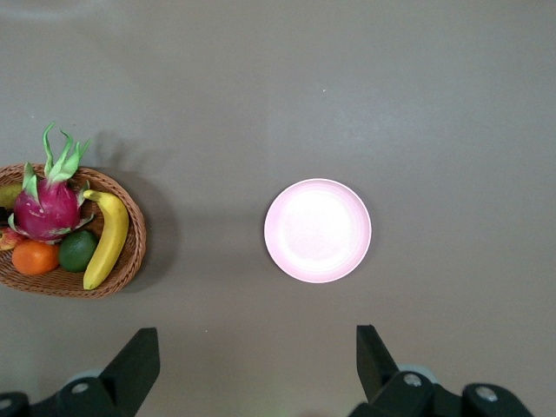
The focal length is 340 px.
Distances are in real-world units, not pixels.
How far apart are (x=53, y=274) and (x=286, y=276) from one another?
451 mm

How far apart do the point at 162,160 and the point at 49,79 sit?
26.3 cm

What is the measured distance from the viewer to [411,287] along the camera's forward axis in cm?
64.6

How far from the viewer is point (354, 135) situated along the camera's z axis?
2.012ft

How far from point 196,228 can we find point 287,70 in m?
0.34

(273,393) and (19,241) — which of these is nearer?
(19,241)

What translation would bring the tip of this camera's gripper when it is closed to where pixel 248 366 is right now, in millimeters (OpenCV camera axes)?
(-55, 263, 528)

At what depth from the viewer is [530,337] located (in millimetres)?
645

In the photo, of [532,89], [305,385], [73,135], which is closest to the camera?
[532,89]

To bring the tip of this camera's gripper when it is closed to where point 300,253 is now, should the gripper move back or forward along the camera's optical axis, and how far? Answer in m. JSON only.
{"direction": "forward", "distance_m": 0.476}

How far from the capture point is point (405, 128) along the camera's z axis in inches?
23.85

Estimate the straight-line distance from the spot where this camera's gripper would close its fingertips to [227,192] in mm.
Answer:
497

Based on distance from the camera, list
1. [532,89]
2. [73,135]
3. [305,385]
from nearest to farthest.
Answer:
[532,89], [73,135], [305,385]

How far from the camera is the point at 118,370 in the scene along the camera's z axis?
0.375ft

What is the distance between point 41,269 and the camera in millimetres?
610

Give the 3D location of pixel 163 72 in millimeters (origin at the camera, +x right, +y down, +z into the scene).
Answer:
(-215, -255, 619)

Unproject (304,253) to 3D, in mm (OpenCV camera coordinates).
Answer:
(46, 82, 640)

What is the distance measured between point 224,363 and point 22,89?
2.200 ft

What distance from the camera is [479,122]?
0.60 m

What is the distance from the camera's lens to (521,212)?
2.012 feet

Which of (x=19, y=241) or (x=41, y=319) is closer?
(x=19, y=241)

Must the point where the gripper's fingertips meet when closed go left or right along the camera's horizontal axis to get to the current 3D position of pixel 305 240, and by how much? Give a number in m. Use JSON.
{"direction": "right", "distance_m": 0.058}

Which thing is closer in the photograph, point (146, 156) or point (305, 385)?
point (146, 156)

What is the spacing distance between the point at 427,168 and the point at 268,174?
294 millimetres

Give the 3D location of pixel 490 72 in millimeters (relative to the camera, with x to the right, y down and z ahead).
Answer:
(369, -241, 584)

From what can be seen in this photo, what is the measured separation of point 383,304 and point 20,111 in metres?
0.80

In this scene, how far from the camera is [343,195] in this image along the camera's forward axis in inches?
24.29
